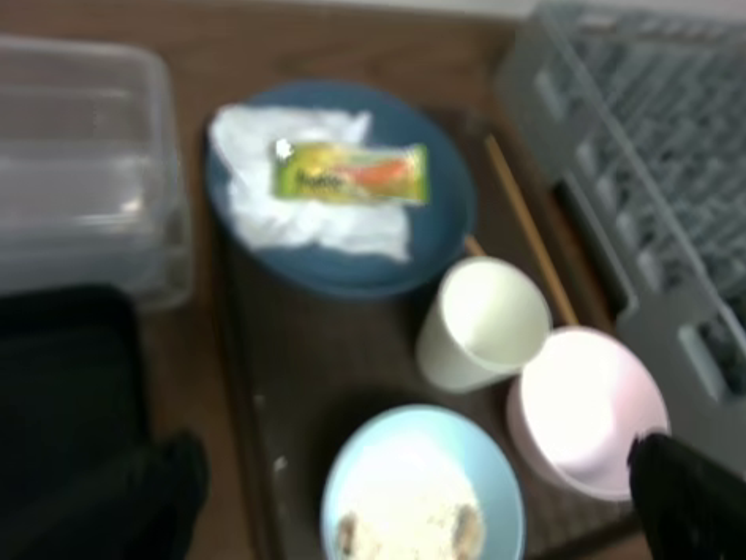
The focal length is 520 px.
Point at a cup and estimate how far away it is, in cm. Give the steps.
Position in the image: (486, 329)
Edge pixels: (433, 307), (537, 353)
Span in pixels = sqrt((537 - 433)**2 + (353 - 307)**2) = 114 px
Actual span ~ 7.4 cm
Distance from the camera = focal length * actual span / span in pixels = 520 * 7.4 / 114 = 33.8 cm
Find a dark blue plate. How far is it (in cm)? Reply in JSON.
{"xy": [339, 274], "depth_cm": 39.8}
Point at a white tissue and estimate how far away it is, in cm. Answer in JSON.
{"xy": [353, 228], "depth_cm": 41.6}
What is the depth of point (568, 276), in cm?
46.8
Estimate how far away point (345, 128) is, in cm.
43.2
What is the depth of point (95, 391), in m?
0.31
